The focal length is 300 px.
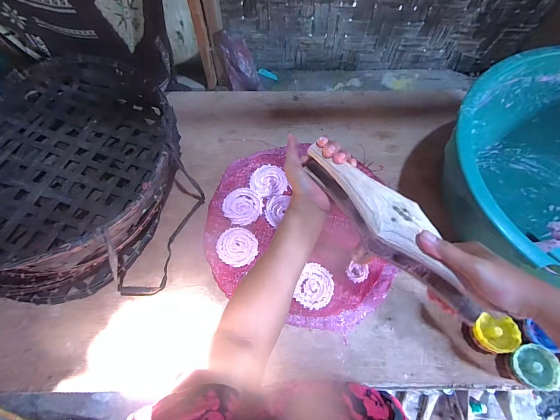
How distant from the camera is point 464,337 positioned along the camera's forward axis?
0.508m

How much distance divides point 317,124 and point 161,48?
1.224 feet

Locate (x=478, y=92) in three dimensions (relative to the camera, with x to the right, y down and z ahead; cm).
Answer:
(31.8, -18.8, 49.8)

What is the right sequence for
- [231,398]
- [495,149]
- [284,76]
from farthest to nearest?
1. [284,76]
2. [495,149]
3. [231,398]

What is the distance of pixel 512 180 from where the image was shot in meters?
0.630

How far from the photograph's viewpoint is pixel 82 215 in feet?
1.756

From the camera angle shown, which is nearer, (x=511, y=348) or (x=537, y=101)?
(x=511, y=348)

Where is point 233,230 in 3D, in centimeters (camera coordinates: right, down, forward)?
(-9.1, 4.1, 56.9)

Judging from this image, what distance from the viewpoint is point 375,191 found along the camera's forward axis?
38.4 cm

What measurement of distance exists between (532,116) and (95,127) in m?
0.897

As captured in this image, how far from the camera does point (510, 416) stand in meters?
0.893

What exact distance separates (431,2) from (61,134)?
883mm

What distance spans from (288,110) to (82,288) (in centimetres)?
57.3

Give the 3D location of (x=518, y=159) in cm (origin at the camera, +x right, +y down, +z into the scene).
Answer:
(50.7, -10.5, 65.9)

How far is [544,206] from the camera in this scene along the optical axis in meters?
0.606

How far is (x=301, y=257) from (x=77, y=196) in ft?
1.450

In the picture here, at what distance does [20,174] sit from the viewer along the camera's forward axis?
1.849 ft

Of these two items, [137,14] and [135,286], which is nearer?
[135,286]

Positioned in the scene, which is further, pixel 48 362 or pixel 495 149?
pixel 495 149

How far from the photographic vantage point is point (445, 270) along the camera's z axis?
0.342 meters

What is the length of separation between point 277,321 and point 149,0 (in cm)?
60.4

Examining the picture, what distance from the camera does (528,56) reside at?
1.682 ft

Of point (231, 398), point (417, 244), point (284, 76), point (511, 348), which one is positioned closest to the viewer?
point (231, 398)
